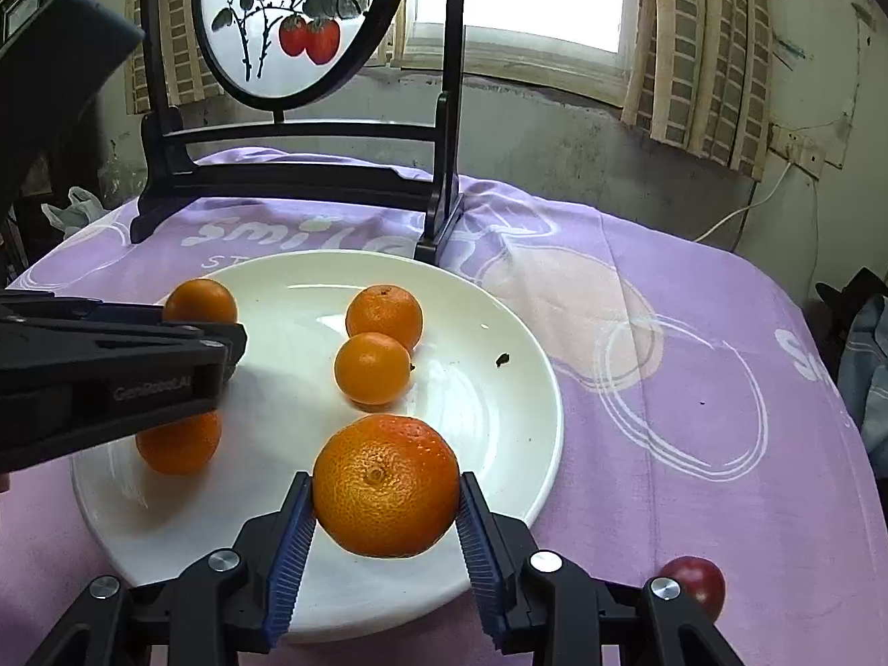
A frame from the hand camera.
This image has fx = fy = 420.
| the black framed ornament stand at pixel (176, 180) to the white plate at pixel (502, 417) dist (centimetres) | 46.3 |
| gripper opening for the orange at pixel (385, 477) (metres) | 0.040 |
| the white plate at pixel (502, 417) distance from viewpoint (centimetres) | 21.2 |
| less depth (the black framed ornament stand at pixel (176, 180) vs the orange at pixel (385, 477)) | orange |
